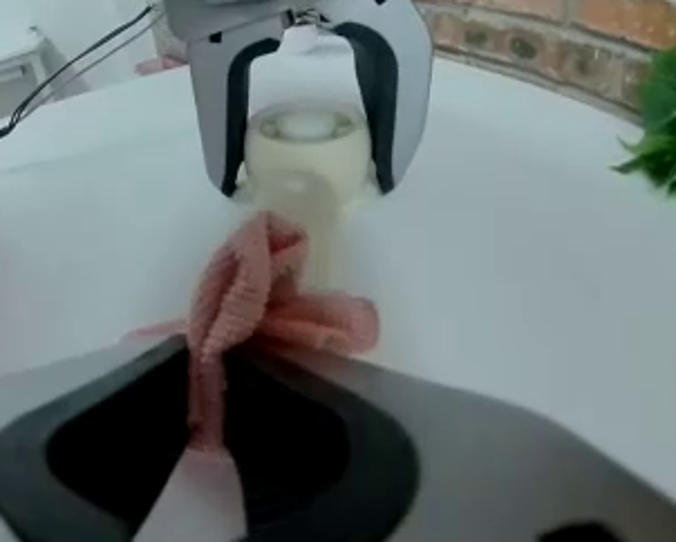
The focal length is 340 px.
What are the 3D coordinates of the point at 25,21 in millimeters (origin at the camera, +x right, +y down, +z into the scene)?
(-1676, -1342, 969)

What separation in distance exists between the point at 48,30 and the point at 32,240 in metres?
2.14

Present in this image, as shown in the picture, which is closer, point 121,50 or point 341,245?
point 341,245

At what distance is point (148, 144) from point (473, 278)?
24.9 centimetres

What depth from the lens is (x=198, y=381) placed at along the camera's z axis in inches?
4.09

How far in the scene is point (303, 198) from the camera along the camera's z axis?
175 mm

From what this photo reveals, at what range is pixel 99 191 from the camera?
7.29 inches

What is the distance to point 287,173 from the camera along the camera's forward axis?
0.17 meters

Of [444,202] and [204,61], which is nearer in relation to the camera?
[204,61]

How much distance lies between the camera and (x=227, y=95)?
147 mm

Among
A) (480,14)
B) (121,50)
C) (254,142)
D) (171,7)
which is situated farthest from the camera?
(121,50)

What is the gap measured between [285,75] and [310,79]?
38 millimetres

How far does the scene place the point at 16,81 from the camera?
107.8 centimetres

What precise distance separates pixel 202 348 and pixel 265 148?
4.18 inches

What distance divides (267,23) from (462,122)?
0.674ft

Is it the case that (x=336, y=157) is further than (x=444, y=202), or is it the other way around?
(x=444, y=202)

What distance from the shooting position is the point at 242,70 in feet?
0.48

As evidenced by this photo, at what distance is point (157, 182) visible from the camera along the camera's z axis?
19.7 cm

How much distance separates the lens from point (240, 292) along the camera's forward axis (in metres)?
0.11

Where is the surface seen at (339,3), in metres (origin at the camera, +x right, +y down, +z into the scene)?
(0.009, -0.116, 0.124)

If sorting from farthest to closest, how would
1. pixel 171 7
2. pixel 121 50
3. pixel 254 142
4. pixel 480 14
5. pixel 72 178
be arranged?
pixel 121 50 → pixel 480 14 → pixel 72 178 → pixel 254 142 → pixel 171 7

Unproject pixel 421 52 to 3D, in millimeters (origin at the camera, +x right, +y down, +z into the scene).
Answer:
(46, -97, 144)

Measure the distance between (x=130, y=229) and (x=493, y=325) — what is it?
18.2cm
